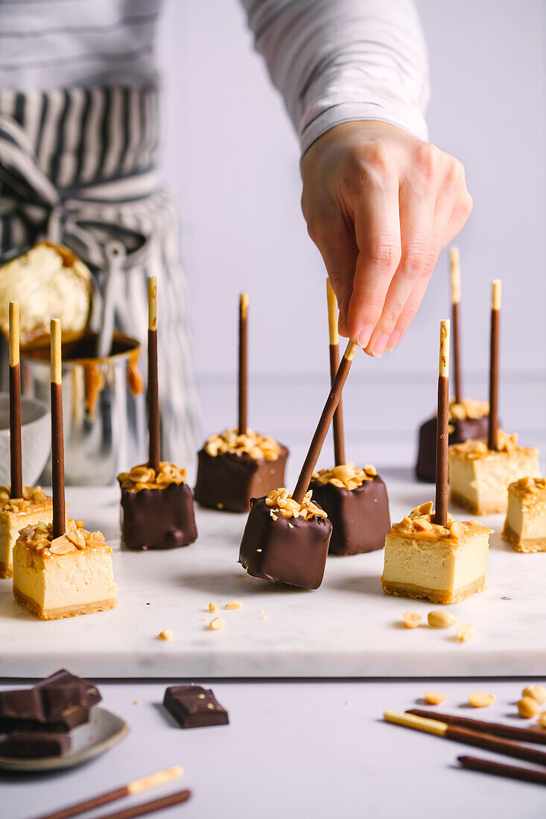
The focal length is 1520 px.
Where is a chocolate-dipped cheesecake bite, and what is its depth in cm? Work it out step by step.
Pixel: (156, 477)
Opposite edges: (152, 276), (156, 549)
Size in the image = sqrt((156 - 152)^2 + (549 - 276)^2) = 273 px
True size ≈ 14.4 cm
Distance = focal length * true size / size in the image = 1520 * 14.4 / 273 = 80.2 cm
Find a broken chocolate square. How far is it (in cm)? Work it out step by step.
Pixel: (194, 706)
Opposite edges: (164, 695), (229, 721)
Size in the image = sqrt((229 - 164)^2 + (721 - 695)^2) = 70 px
True size ≈ 2.9 cm
Distance = focal length * true size / size in the image = 1520 * 2.9 / 70 = 63.0 cm
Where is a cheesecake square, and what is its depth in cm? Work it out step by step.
Pixel: (435, 558)
Opposite edges: (384, 558), (486, 558)
Size in the image = 486 - 384 = 102 px
True size ≈ 4.9 cm
Distance = focal length * true size / size in the image = 1520 * 4.9 / 102 = 73.0 cm
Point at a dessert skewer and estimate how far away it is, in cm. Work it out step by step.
Pixel: (62, 542)
Opposite edges: (52, 319), (65, 616)
Size in the image = sqrt((65 - 52)^2 + (616 - 319)^2) = 297 px
True size ≈ 14.0 cm
Distance = focal length * true size / size in the image = 1520 * 14.0 / 297 = 71.6 cm
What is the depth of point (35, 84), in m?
0.986
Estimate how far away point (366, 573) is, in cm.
77.6
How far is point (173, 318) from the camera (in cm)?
107.3
